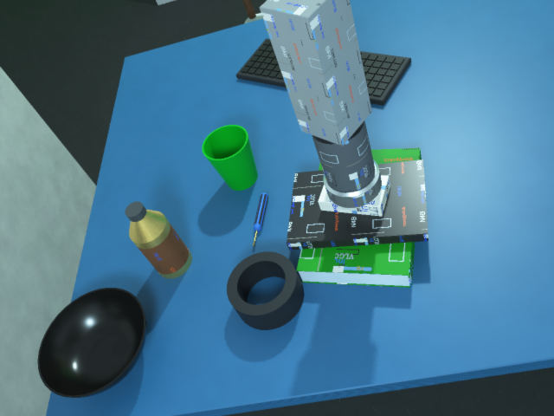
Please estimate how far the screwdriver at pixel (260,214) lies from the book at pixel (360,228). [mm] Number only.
200
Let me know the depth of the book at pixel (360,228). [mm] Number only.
845
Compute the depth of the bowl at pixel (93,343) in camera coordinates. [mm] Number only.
911
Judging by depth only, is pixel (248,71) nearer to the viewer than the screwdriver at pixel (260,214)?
No.
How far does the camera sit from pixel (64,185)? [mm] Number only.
1648
